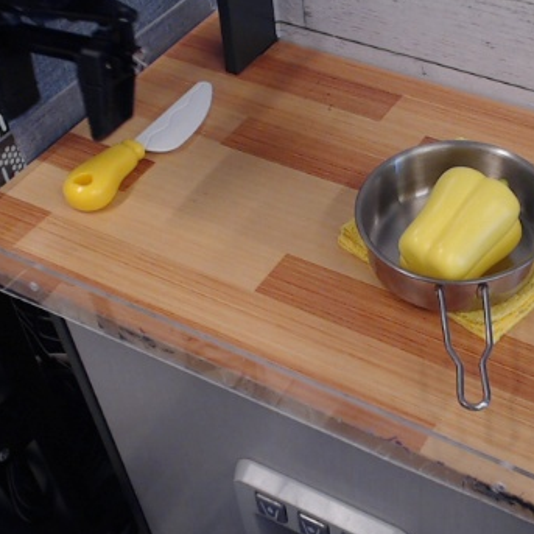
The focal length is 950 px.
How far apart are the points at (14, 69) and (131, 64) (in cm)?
7.8
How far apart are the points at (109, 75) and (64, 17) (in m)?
0.032
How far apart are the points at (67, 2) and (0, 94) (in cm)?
6.7
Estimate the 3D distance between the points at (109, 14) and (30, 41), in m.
0.052
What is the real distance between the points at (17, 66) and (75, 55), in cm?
5.9
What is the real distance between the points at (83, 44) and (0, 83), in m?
0.056
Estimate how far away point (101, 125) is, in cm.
46.4
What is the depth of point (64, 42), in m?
0.451
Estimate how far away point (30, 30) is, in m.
0.459
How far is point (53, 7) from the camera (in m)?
0.436
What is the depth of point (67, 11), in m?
0.436
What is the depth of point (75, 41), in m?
0.452
